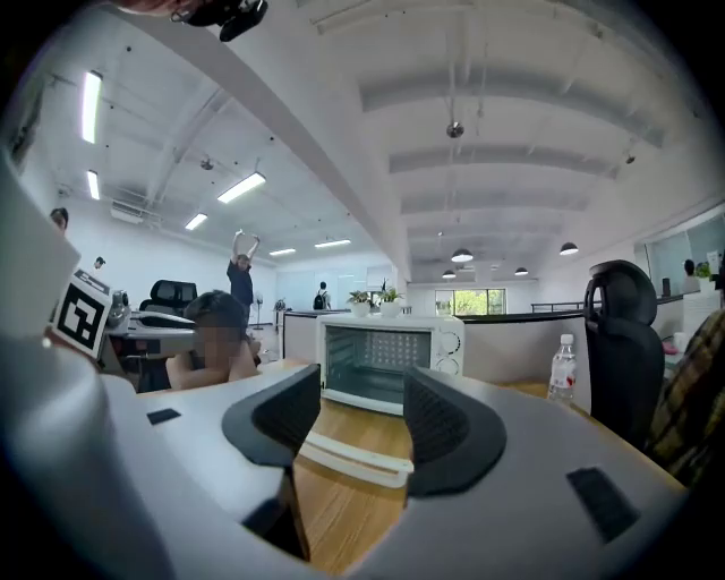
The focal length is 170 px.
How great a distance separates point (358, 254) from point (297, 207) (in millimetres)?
2402

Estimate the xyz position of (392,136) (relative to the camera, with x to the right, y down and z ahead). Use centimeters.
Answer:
(45.1, -235.7, 215.3)

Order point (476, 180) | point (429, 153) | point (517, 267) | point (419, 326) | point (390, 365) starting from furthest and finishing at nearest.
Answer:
point (517, 267) > point (476, 180) > point (429, 153) > point (390, 365) > point (419, 326)

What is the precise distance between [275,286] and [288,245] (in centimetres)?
159.0

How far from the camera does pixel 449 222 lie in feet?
13.71

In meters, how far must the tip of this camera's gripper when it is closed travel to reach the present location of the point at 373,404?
0.40

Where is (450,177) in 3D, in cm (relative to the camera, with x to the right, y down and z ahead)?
(171.4, -216.9, 283.7)

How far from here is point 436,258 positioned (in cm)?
581.9

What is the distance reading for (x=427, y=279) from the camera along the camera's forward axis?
5754 mm

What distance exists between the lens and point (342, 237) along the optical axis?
5393 millimetres

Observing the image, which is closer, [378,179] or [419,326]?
[419,326]

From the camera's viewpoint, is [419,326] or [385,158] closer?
[419,326]

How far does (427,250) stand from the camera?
219.63 inches

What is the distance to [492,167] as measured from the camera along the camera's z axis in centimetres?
237.0

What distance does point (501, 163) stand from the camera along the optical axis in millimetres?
2227

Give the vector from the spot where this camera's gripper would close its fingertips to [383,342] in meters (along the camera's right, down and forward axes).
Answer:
(0.086, 0.172, 0.557)

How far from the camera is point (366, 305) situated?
0.50 meters

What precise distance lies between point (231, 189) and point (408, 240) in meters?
4.66

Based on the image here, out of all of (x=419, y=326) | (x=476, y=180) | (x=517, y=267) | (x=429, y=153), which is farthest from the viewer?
(x=517, y=267)

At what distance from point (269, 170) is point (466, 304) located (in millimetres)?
6341

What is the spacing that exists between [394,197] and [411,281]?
3180mm

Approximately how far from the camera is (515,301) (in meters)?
4.57

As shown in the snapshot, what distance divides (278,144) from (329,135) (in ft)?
6.10

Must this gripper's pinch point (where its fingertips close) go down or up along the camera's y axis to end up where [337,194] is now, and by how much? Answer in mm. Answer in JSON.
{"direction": "up", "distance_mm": 965}

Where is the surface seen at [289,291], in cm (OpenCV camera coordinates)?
(-268.0, 18.2, 587.5)

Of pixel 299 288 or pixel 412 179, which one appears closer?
pixel 412 179

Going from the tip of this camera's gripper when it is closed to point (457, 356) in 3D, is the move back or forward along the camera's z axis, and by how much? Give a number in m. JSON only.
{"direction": "forward", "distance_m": 0.249}
